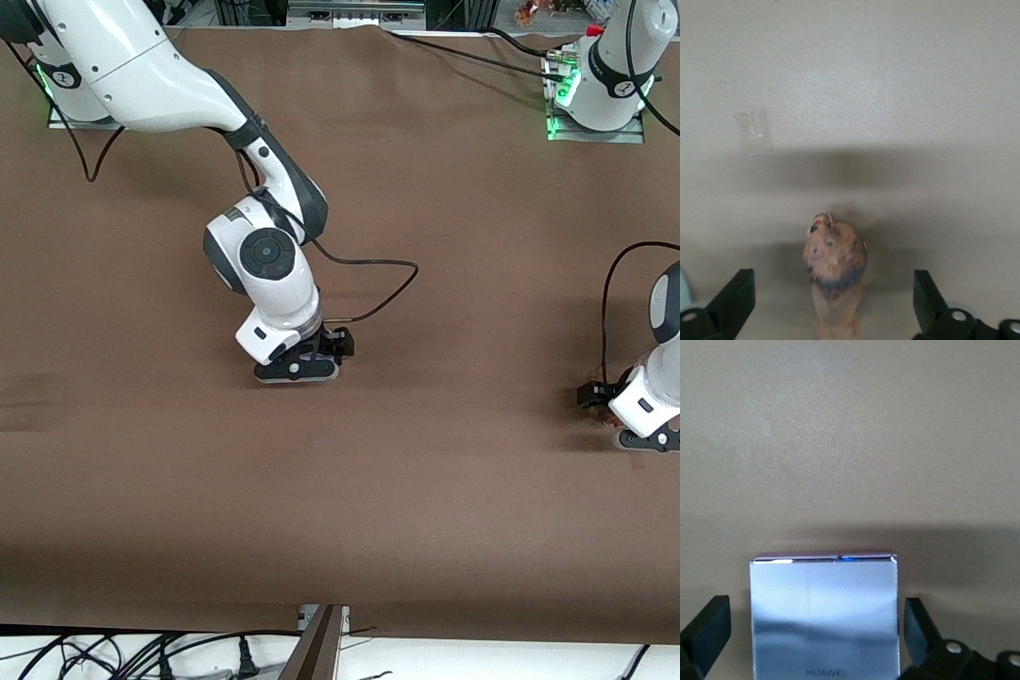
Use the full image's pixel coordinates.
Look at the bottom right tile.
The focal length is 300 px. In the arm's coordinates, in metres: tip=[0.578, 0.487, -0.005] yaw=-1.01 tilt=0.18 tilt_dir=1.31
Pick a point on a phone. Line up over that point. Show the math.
Phone: pixel (823, 619)
Where the gripper would land: (820, 604)
Gap right in the image ≈ 0.004 m
Gap up in the image ≈ -0.004 m
Image right, in the arm's axes = (cos(yaw), sin(yaw)) = (cos(-1.01), sin(-1.01)) = (0.532, -0.847)
Image up, in the arm's axes = (-sin(yaw), cos(yaw)) = (0.847, 0.532)
Move = gap right * image right + gap up * image up = 0.004 * (0.532, -0.847) + (-0.004) * (0.847, 0.532) = (-0.001, -0.006) m
Goal = tip + move = (0.578, 0.487) + (-0.001, -0.006) = (0.577, 0.481) m
Distance to move = sqrt((-0.001)^2 + (-0.006)^2) = 0.006 m
Lined up before the move (within 0.02 m)? 0.006 < 0.02, so yes
